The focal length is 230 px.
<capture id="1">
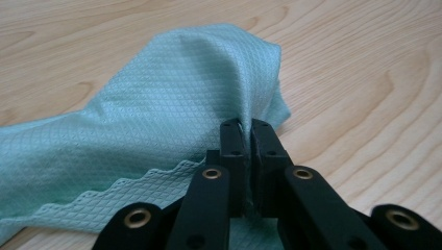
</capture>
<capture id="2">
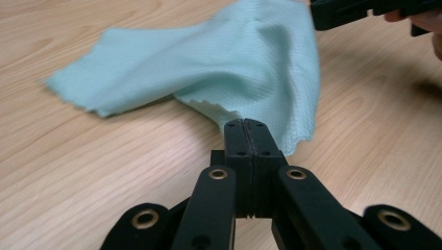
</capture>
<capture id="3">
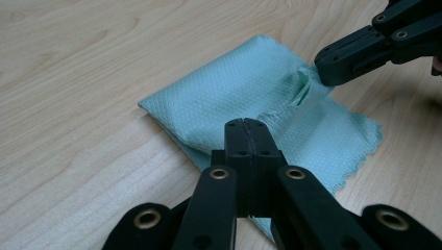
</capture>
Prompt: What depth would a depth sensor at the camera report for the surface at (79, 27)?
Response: 0.200 m.

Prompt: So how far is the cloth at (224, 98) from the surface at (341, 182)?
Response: 0.099 m.

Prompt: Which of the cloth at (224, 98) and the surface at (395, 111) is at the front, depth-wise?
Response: The cloth at (224, 98).

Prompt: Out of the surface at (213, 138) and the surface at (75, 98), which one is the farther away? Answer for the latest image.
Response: The surface at (75, 98).

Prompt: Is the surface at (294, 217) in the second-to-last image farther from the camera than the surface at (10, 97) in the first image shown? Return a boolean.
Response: False

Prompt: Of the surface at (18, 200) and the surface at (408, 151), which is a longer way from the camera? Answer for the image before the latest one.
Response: The surface at (408, 151).

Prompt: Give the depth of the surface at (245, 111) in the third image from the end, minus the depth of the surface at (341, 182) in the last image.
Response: -0.051 m.

